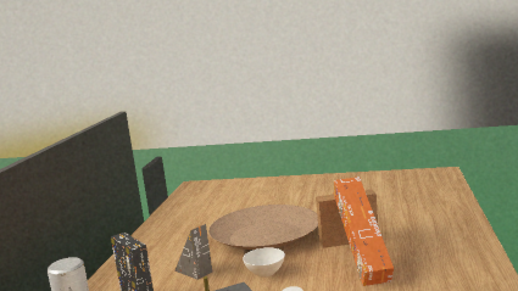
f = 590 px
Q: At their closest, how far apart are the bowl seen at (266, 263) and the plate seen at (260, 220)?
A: Around 2.0 cm.
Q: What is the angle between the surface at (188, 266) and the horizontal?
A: Around 90°.
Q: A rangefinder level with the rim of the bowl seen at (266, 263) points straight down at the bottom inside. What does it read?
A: Around 3.3 cm.
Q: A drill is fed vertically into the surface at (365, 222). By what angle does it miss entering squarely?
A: Around 29°.
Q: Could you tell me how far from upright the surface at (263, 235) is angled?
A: Around 90°.
